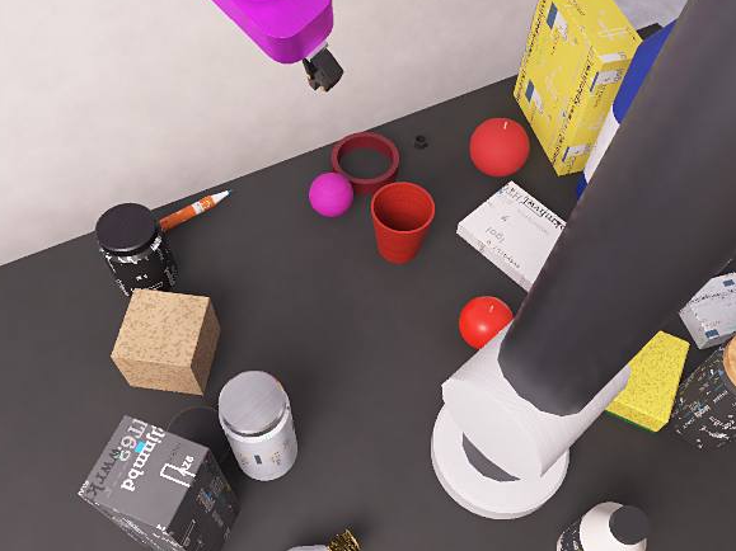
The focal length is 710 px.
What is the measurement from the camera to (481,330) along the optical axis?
785 mm

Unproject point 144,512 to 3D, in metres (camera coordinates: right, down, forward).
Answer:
(-0.167, 0.177, 0.530)

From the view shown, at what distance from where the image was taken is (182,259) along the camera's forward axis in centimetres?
88.2

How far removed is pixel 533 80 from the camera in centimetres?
97.4

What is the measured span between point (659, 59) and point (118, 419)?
0.664 meters

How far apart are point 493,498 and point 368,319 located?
0.254 meters

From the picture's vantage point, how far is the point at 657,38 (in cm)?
73.2

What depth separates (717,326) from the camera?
32.16 inches

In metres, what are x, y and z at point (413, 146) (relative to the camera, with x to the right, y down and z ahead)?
(0.064, -0.181, 0.987)

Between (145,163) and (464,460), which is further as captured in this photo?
(145,163)

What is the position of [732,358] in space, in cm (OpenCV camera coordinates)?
(34.4, 7.8, 66.3)

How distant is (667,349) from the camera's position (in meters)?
0.790

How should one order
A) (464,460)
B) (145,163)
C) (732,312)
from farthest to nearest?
1. (145,163)
2. (732,312)
3. (464,460)

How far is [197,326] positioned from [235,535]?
21.5cm

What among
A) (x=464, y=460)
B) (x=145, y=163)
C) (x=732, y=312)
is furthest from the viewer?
(x=145, y=163)

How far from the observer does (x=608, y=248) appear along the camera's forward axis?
1.194 feet

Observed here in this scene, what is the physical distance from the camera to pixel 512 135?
909 mm

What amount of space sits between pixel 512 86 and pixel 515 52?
51.2 centimetres

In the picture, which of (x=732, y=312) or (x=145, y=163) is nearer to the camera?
(x=732, y=312)

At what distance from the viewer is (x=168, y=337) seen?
0.738 m

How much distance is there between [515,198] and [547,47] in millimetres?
201

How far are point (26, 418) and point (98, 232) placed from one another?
21.6 cm
